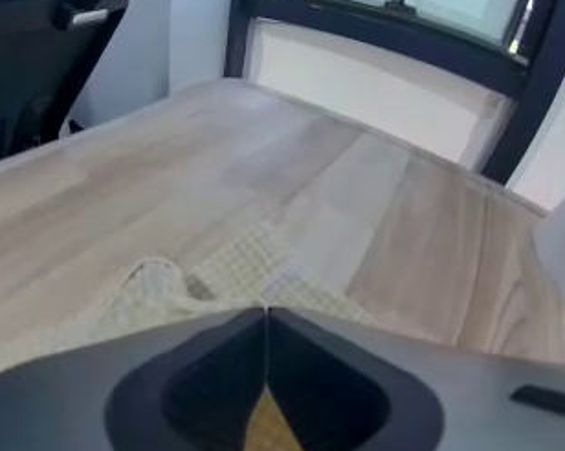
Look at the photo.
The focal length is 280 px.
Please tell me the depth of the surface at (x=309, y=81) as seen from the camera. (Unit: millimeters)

811 mm.

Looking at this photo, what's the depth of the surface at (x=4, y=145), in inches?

13.9 in.

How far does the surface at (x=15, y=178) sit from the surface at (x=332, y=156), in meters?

0.338 m.

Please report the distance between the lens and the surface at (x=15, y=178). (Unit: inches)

7.5 in.

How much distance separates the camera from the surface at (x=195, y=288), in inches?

6.6 in.

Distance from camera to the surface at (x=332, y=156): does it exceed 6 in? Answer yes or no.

Yes.

